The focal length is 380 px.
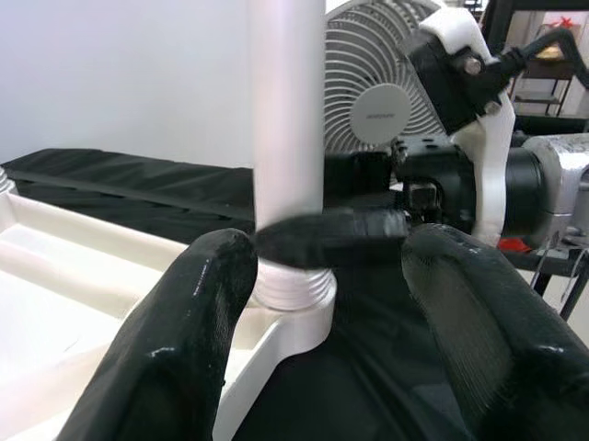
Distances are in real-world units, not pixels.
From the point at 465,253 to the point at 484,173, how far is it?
0.343 ft

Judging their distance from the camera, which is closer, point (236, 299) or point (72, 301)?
point (236, 299)

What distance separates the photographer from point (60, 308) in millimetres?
239

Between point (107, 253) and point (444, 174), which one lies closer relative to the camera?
point (444, 174)

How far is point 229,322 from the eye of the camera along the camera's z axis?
78mm

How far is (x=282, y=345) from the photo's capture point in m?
0.207

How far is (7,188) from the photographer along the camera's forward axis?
0.307m

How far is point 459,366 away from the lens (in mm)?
71

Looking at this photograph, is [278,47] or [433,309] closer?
[433,309]

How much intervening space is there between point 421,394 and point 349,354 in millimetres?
43

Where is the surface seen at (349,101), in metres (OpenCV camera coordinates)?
(0.059, -0.138, 0.426)

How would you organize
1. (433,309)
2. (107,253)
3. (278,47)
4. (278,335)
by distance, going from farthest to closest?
(107,253), (278,335), (278,47), (433,309)

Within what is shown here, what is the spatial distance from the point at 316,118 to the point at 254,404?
143 mm

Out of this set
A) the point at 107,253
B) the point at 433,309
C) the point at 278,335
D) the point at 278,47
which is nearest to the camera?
the point at 433,309

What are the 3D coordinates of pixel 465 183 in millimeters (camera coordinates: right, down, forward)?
(76, -17, 167)

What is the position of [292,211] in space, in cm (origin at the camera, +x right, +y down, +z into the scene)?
(-0.3, -0.4, 17.0)

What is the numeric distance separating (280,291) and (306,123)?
88 mm

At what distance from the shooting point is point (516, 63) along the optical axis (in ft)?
0.471

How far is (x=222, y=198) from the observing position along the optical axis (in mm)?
387

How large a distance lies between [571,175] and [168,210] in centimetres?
32.0

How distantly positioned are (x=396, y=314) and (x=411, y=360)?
0.034 meters

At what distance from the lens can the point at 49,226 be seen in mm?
297

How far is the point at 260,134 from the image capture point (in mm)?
159
